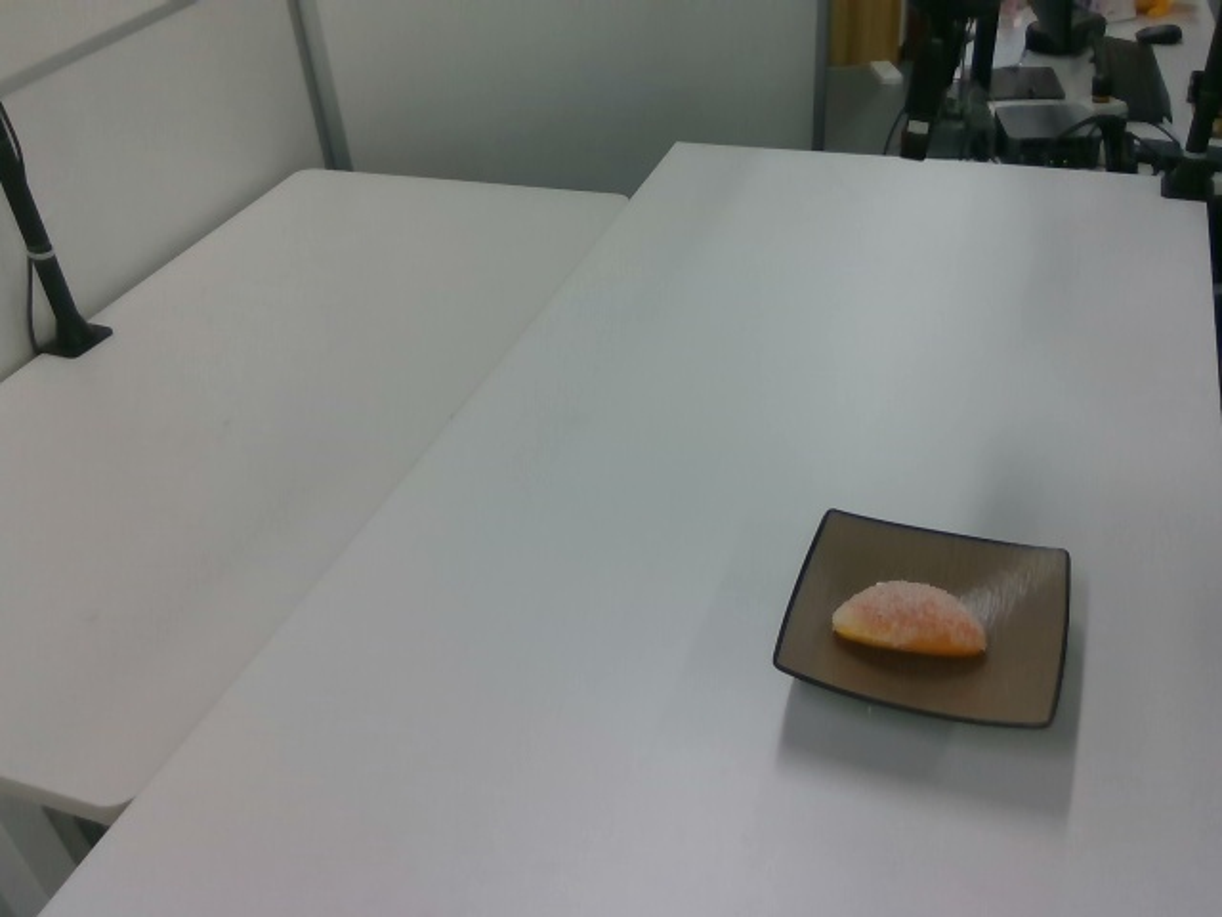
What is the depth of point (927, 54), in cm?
92.9
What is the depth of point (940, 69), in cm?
93.0
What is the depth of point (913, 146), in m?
0.987
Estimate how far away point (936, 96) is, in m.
0.940
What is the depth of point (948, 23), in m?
0.939
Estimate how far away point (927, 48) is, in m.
0.926
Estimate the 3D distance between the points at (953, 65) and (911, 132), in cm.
6.1
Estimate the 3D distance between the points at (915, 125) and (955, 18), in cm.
8.7
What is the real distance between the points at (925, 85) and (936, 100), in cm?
1.5
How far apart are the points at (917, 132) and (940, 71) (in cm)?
6.0
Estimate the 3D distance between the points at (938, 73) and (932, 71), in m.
0.006
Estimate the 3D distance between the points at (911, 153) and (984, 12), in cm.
12.2
